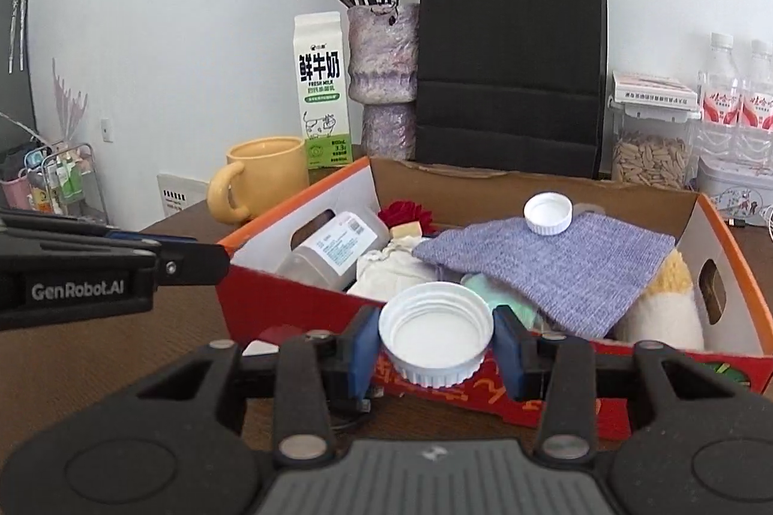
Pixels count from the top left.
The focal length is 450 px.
Q: Could you check which is nearer to the camera, the smaller white cap or the black paper bag?
A: smaller white cap
Q: Estimate the smaller white cap's real width, not how big it looks in the image. Use cm. Leave out the unit.
A: 3
Q: Between the purple cloth and the large white lid, what's closest to the camera?
A: large white lid
